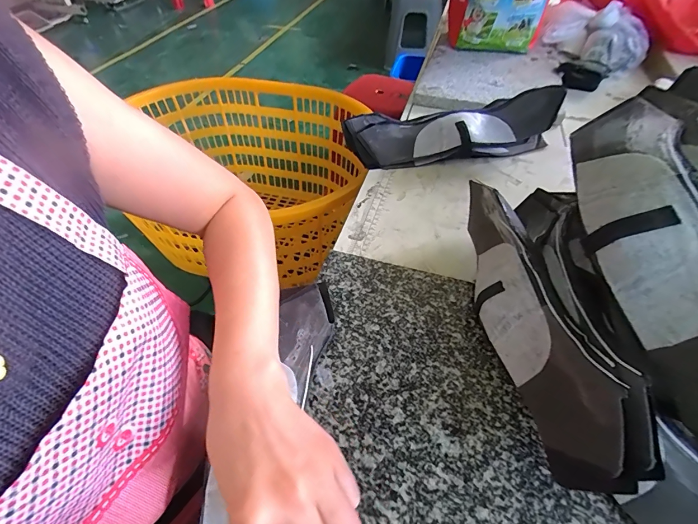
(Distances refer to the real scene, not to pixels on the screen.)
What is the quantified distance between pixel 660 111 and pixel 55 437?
1.561ft

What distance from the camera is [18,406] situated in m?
0.182

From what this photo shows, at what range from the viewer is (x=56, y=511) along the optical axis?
199 millimetres

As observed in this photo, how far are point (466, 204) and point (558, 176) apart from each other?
0.540 feet

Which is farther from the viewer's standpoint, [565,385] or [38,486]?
[565,385]

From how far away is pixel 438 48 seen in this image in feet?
3.071

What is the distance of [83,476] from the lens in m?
0.209

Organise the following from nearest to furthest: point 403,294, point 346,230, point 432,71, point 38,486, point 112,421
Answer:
point 38,486
point 112,421
point 403,294
point 346,230
point 432,71

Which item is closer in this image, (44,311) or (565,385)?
(44,311)

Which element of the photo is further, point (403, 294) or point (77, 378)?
point (403, 294)

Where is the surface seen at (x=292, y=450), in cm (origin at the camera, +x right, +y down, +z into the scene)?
(-3.5, 11.8, 22.0)

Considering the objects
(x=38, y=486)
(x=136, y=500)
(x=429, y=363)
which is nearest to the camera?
(x=38, y=486)

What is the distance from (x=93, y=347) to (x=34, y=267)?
54 millimetres

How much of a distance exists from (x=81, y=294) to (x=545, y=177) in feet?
1.950

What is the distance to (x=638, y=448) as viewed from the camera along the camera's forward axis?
21.8 cm

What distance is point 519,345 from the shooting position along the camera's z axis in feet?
1.022

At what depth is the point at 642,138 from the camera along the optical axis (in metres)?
0.271

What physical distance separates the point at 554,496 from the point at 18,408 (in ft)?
1.161

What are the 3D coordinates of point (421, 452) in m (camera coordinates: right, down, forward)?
(0.060, 0.157, 0.291)

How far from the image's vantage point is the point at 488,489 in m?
0.273

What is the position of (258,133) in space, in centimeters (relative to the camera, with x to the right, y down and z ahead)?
(-24.6, -35.0, 96.0)

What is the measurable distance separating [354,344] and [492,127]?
0.429 m

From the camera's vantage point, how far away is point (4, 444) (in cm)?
17.5
